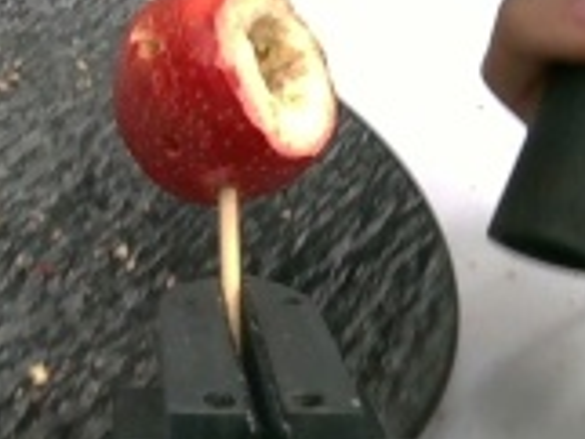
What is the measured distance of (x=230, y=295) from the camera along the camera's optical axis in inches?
4.01

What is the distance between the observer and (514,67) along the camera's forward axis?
16.8 centimetres

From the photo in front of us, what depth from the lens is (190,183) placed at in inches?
3.86

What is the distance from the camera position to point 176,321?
0.094 metres

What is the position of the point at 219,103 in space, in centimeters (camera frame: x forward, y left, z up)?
(9.2, 0.9, 1.3)

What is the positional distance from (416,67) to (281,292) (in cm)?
27.7

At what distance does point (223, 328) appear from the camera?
9.4cm

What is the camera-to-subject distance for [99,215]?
205mm

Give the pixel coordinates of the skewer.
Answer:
[230, 237]

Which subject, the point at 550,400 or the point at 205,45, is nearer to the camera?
the point at 205,45

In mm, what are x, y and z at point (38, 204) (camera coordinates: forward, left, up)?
(199, 66, 4)

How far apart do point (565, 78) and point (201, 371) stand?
0.340 feet

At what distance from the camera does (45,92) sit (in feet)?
0.771

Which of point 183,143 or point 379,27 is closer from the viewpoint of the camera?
point 183,143

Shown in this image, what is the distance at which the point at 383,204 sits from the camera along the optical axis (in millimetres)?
235

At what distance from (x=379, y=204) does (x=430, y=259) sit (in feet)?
0.081

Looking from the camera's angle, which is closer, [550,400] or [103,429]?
[103,429]

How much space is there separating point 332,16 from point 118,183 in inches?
7.44
